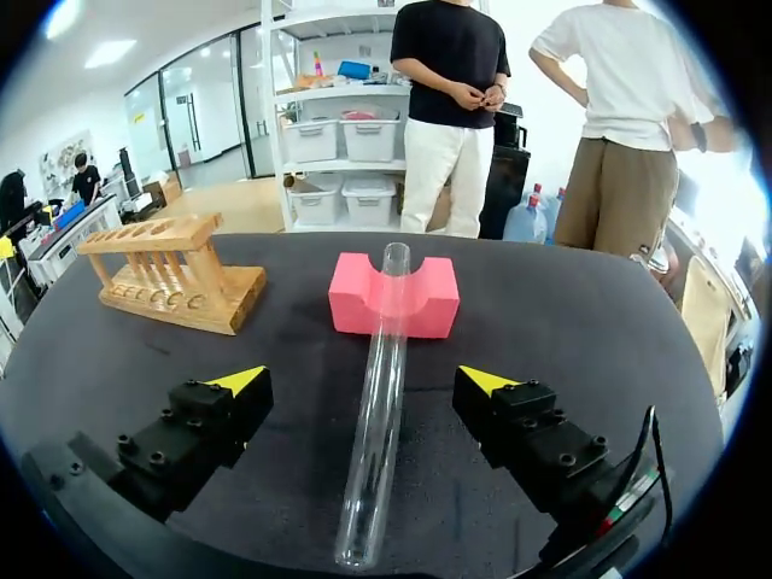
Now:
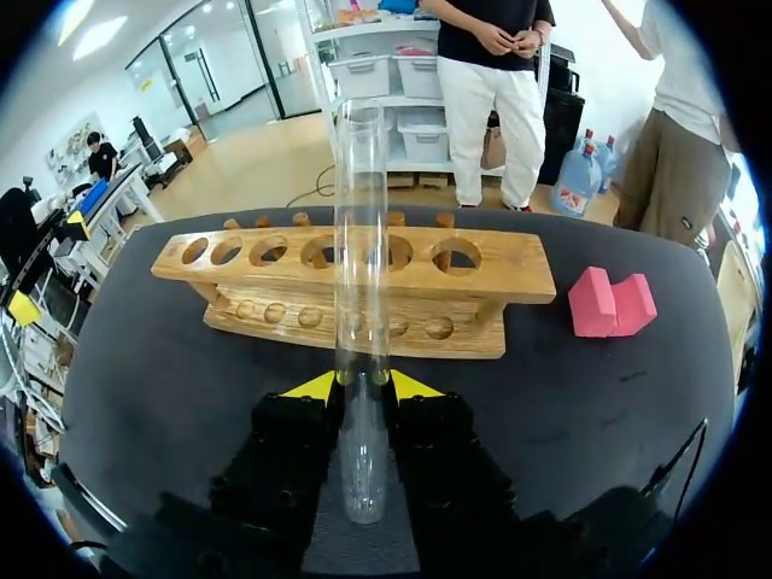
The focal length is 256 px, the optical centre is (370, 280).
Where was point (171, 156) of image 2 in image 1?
[148, 196]
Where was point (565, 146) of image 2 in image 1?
[511, 202]
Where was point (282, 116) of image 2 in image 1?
[253, 175]
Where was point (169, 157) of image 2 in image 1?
[145, 197]
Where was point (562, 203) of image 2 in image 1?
hidden
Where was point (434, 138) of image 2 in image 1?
[375, 201]
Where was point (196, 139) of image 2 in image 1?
[172, 185]
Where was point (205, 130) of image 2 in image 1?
[182, 178]
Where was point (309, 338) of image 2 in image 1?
[137, 306]
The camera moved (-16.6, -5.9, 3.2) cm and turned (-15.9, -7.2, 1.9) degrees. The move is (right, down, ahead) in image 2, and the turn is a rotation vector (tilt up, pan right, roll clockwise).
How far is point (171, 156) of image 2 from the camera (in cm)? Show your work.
Same point in image 1: (148, 196)
Lens distortion: too large to triangulate
Estimated depth: about 231.3 cm
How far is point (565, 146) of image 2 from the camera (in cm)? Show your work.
Same point in image 1: (511, 202)
Lens distortion: too large to triangulate
Estimated depth: about 109.6 cm
